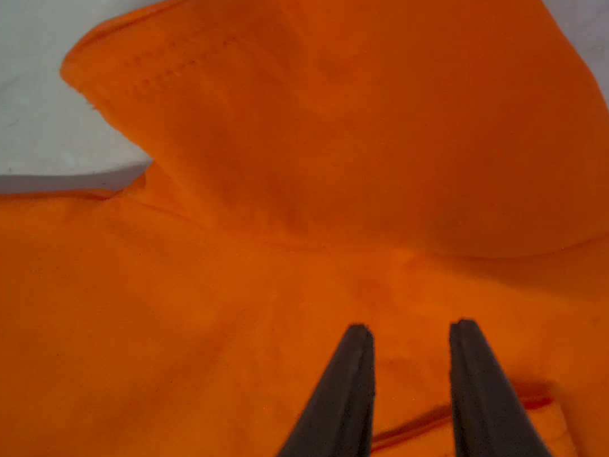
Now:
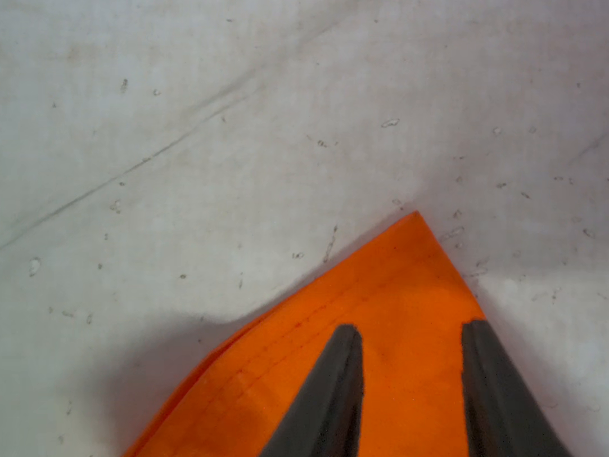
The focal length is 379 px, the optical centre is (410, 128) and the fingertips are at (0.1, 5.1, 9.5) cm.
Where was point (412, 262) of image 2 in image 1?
out of view
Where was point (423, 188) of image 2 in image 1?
out of view
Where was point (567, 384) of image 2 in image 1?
[575, 25]
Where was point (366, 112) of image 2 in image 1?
out of view
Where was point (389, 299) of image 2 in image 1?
out of view
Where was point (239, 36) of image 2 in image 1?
out of view
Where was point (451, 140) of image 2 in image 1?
out of view
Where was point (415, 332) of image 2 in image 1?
out of view
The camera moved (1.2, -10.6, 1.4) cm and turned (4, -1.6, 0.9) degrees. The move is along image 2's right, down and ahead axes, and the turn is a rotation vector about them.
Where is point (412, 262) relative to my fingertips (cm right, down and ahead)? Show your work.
Same point in image 1: out of view, so can't triangulate
Estimated depth ~ 12.3 cm
Right of the camera ~ 0.1 cm
Down from the camera ~ 4.0 cm
Offset = (right, down, depth) - fingertips = (0.1, 4.0, 12.3) - (0.1, 5.1, 9.5) = (0.0, -1.1, 2.8) cm
Between the fingers? no
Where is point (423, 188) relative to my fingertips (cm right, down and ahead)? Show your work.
Same point in image 1: out of view, so can't triangulate
Estimated depth ~ 12.6 cm
Right of the camera = (x - centre x) * depth / focal length = (423 - 410) * 12.6 / 379 = 0.4 cm
Down from the camera = (y - centre y) * depth / focal length = (188 - 128) * 12.6 / 379 = 2.0 cm
Offset = (right, down, depth) - fingertips = (0.4, 2.0, 12.6) - (0.1, 5.1, 9.5) = (0.3, -3.1, 3.1) cm
Between the fingers? no
